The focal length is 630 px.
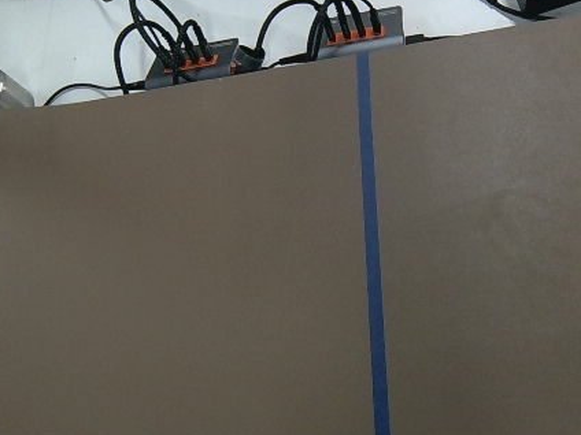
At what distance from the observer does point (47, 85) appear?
74.9cm

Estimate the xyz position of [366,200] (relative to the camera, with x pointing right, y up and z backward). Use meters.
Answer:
(0.057, 0.013, -0.470)

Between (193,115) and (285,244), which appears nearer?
(285,244)

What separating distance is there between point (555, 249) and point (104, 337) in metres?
0.337

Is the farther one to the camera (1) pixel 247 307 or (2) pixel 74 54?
(2) pixel 74 54

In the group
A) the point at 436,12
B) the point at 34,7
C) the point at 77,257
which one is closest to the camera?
the point at 77,257

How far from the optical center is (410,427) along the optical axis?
40.6 centimetres

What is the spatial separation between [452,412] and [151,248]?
260mm

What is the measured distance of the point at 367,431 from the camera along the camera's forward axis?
0.413m

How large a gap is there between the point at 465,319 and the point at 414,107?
0.555ft

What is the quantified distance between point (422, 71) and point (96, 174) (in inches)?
11.20

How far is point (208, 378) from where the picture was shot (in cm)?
45.9

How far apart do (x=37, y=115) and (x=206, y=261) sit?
0.747 feet

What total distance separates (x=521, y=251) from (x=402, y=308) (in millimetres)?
91

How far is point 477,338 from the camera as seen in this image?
0.412 m

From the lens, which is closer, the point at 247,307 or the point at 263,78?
the point at 247,307

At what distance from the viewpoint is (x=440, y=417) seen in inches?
15.84

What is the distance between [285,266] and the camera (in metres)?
0.471

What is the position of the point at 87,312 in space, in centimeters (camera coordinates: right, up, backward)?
(-15.7, -7.4, -50.7)

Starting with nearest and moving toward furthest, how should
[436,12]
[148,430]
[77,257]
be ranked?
1. [148,430]
2. [77,257]
3. [436,12]

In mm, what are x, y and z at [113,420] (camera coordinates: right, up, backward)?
(-128, -147, -470)

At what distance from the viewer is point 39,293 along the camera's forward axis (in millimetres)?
527

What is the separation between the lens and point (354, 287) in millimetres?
450
